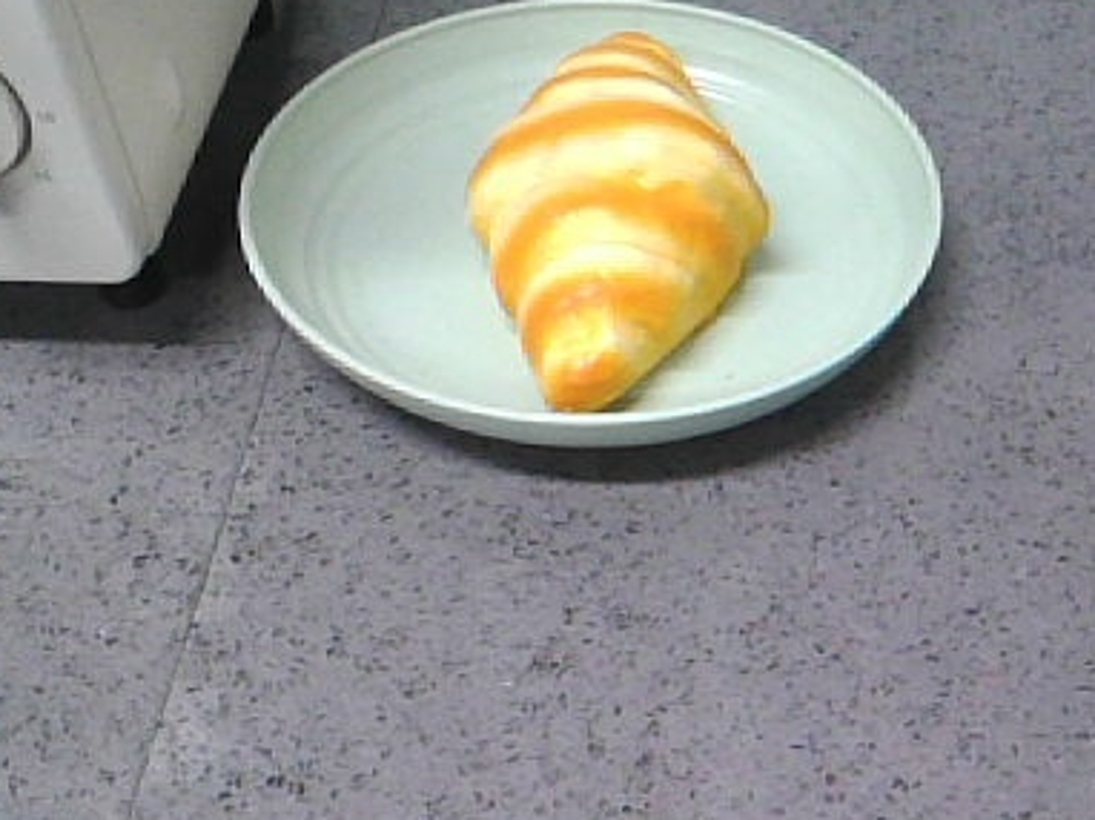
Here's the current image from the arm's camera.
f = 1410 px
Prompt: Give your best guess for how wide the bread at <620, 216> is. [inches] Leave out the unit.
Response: 3.0

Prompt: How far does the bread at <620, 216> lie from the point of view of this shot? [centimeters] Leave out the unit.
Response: 36.7

